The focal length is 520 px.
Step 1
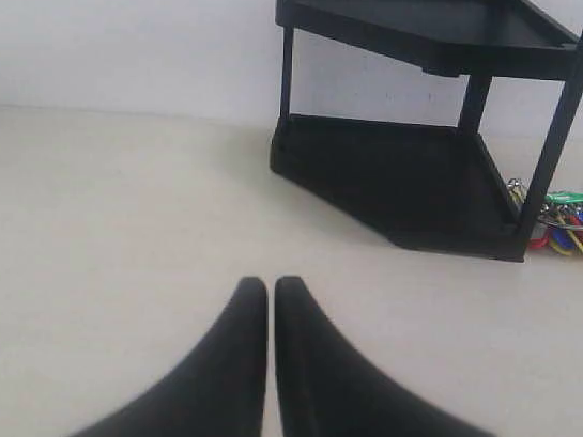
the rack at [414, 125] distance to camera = 663 mm
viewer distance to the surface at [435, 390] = 344 mm
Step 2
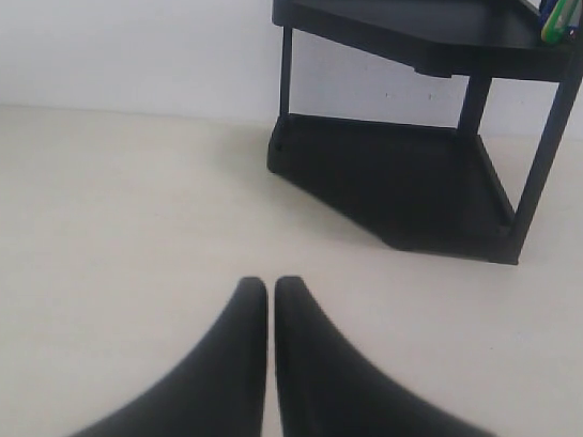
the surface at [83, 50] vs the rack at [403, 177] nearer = The rack at [403, 177]
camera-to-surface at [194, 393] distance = 69 mm
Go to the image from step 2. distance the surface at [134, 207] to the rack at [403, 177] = 275 mm
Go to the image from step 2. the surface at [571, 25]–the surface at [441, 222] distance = 184 mm
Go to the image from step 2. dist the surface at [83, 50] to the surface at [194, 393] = 681 mm
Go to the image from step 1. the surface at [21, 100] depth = 707 mm
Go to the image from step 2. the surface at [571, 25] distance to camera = 374 mm
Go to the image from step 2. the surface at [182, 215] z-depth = 499 mm
